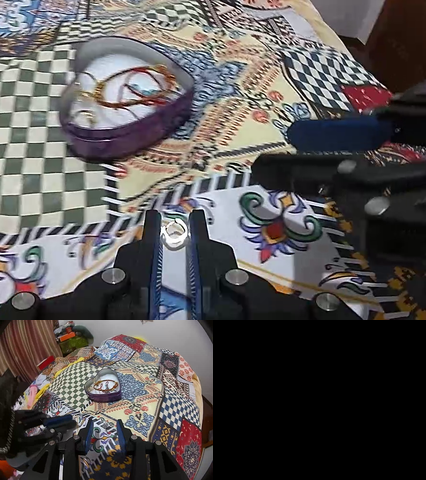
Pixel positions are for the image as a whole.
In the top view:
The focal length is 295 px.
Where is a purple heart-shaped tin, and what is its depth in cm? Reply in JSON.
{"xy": [128, 132], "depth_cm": 18.8}
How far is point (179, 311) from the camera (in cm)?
10.7
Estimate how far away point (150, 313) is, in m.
0.069
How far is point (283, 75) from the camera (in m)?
0.252
